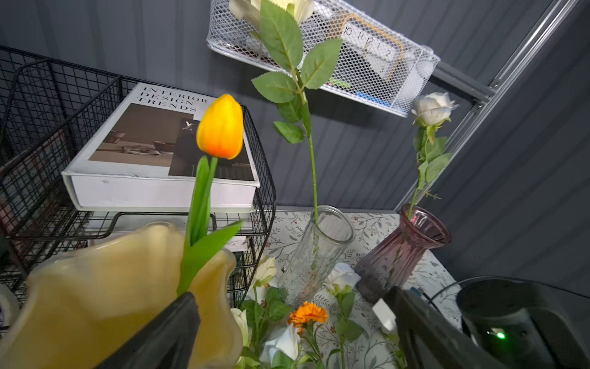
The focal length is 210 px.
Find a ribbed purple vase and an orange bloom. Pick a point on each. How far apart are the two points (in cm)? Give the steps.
Ribbed purple vase: pixel (386, 267), depth ≈ 43.7 cm
Orange bloom: pixel (310, 311), depth ≈ 36.9 cm
Offset in the image plane ≈ 17.3 cm
Depth offset = 43.7 - 36.9 = 6.8 cm
Straight-line distance = √(offset in the image plane² + depth offset²) = √(17.3² + 6.8²) = 18.6 cm
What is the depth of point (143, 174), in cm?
20.1
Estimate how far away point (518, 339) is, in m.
0.170
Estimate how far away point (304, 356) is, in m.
0.326
